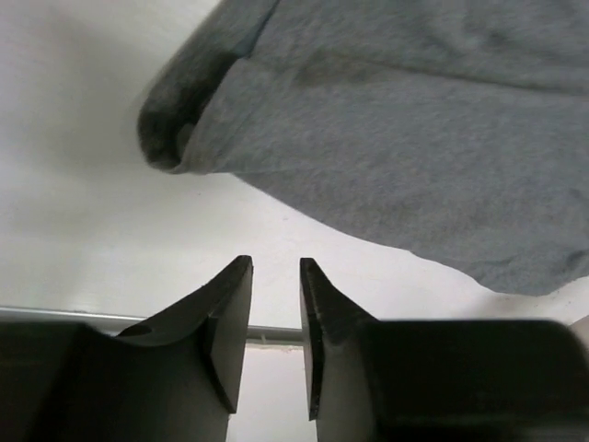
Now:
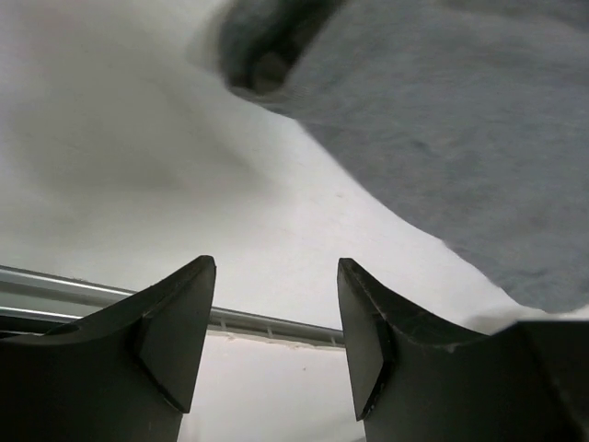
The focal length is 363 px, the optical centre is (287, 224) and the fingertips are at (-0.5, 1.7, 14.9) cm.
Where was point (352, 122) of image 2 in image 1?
[269, 167]
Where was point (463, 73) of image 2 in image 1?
[353, 114]
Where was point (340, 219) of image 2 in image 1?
[293, 237]
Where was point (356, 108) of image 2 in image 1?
[267, 155]
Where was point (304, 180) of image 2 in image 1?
[247, 211]
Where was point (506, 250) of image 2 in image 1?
[452, 248]
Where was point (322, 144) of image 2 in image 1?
[251, 184]
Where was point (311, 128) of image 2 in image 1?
[236, 174]
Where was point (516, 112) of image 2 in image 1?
[419, 134]
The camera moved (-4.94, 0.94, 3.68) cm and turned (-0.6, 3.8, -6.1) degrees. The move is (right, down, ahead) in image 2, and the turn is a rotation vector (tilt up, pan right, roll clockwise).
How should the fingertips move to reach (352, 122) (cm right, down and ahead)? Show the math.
Same point in image 1: (269, 167)
Lens distortion: small
Corrected for the turn = (269, 167) rotated by (0.6, -3.8, 6.1) degrees = (251, 160)
Shift in x = 251 - 352 = -101 px
Pixels from centre = 251 - 287 = -36 px
Depth = (focal length * move right - pixels from centre * move ahead) / shift = (363 * (-4.94) - (-36) * 3.68) / (-101) = (-1793.22 - (-132.48)) / (-101) = -1660.74 / (-101) = 16.4 cm
Right of the camera = (x - centre x) * depth / focal length = (352 - 287) * 16.4 / 363 = 2.9 cm
Down from the camera = (y - centre y) * depth / focal length = (122 - 224) * 16.4 / 363 = -4.6 cm
From the fingertips = (right, down, depth) - fingertips = (2.9, -4.6, 16.4) - (-0.5, 1.7, 14.9) = (3.4, -6.3, 1.5) cm
Would the fingertips close on that exact spot? no
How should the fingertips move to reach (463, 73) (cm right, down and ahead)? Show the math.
Same point in image 1: (353, 114)
Lens distortion: small
Corrected for the turn = (353, 114) rotated by (0.6, -3.8, 6.1) degrees = (340, 117)
Shift in x = 340 - 463 = -123 px
Pixels from centre = 340 - 287 = 53 px
Depth = (focal length * move right - pixels from centre * move ahead) / shift = (363 * (-4.94) - 53 * 3.68) / (-123) = (-1793.22 - 195.04) / (-123) = -1988.26 / (-123) = 16.2 cm
Right of the camera = (x - centre x) * depth / focal length = (463 - 287) * 16.2 / 363 = 7.9 cm
Down from the camera = (y - centre y) * depth / focal length = (73 - 224) * 16.2 / 363 = -6.7 cm
From the fingertips = (right, down, depth) - fingertips = (7.9, -6.7, 16.2) - (-0.5, 1.7, 14.9) = (8.4, -8.4, 1.3) cm
Would the fingertips close on that exact spot? no
